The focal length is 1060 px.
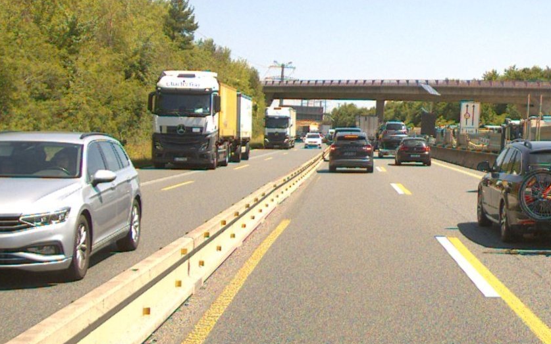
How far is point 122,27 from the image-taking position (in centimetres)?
7380

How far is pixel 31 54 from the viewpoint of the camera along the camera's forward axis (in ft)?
130

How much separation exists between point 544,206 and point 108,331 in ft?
27.2

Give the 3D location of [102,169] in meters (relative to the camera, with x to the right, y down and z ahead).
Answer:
(-2.17, -0.04, 13.68)

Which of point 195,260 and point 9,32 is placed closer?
point 195,260

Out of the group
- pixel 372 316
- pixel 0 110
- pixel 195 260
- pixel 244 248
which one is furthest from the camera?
pixel 0 110

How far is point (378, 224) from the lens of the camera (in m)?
18.1

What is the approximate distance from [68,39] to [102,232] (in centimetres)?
3845

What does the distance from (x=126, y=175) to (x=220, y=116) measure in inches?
1339

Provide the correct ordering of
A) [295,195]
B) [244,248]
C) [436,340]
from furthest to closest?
[295,195] → [244,248] → [436,340]

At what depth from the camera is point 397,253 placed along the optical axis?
541 inches

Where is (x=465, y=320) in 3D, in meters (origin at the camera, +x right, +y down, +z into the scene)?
(1.57, 1.18, 8.77)

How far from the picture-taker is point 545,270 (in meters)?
11.8

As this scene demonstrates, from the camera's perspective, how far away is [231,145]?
5121 cm

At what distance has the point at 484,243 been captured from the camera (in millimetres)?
14975

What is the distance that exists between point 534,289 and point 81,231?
15.9 ft

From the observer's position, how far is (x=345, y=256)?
1333 centimetres

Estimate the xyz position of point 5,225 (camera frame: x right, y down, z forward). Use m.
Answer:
(-2.82, 0.54, 11.59)

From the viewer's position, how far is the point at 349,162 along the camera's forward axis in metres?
42.6

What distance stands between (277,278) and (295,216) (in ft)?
28.1

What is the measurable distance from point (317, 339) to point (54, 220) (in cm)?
455
